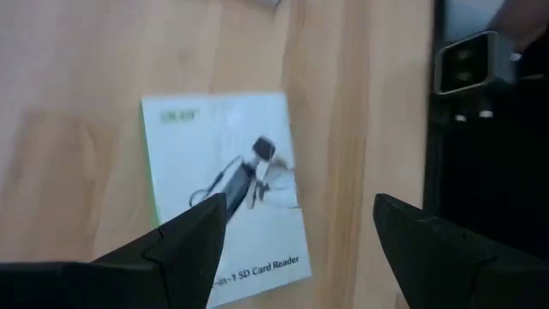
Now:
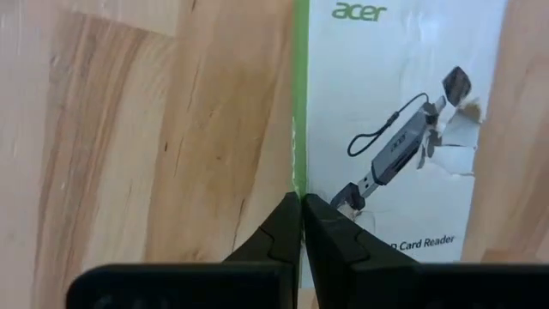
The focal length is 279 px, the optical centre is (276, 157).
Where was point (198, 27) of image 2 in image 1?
[24, 196]
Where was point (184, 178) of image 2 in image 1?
out of view
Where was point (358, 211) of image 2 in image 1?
out of view
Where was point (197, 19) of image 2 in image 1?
[24, 190]
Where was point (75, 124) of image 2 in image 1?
out of view
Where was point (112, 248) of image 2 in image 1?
out of view
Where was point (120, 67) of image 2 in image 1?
out of view
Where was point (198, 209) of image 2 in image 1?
out of view
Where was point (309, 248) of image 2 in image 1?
on the gripper
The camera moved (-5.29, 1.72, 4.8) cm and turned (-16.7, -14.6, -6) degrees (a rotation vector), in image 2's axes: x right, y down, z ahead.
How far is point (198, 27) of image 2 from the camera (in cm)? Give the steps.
Match in image 1: (24, 196)
Lens distortion: small
Without the rotation = (24, 196) rotated by (16.7, 14.6, 6) degrees = (130, 95)
Parallax in x = 130 - 198 = -68 px
Pixels from centre = 130 - 276 = -146 px
Depth = (focal length * move right - pixels from centre * move ahead) / parallax = (279 * (-5.29) - (-146) * 4.8) / (-68) = (-1475.91 - (-700.8)) / (-68) = -775.11 / (-68) = 11.4 cm
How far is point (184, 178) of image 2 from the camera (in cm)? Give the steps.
Match in image 1: out of view, so can't triangulate
Depth ~ 12.3 cm
